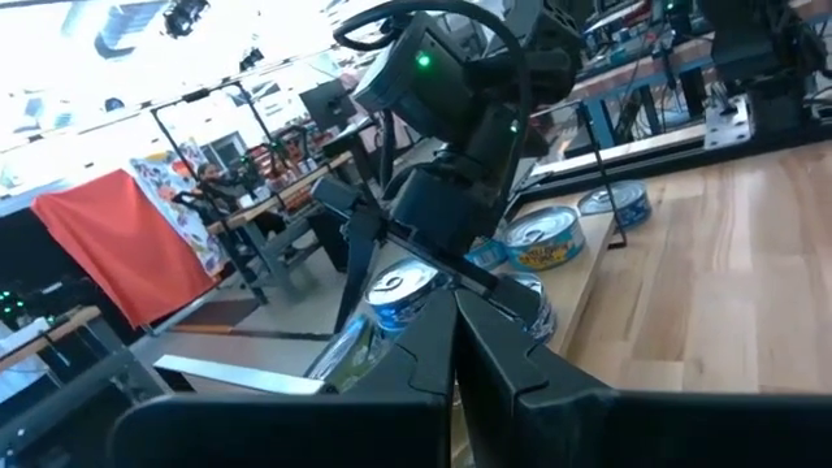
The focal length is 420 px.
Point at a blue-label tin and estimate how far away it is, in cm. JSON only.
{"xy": [408, 280], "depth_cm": 40.3}
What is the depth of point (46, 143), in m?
4.054
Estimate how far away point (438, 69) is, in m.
0.288
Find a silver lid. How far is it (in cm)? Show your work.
Position in the image: (547, 221)
Opposite edges: (505, 237), (576, 213)
Span in the image = √((576 − 505)² + (237 − 213)²) = 75 px
Real span ≈ 7.9 cm
Depth = focal length × real span ÷ span in the image = 420 × 7.9 ÷ 75 = 44.2 cm
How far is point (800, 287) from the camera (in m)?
0.326
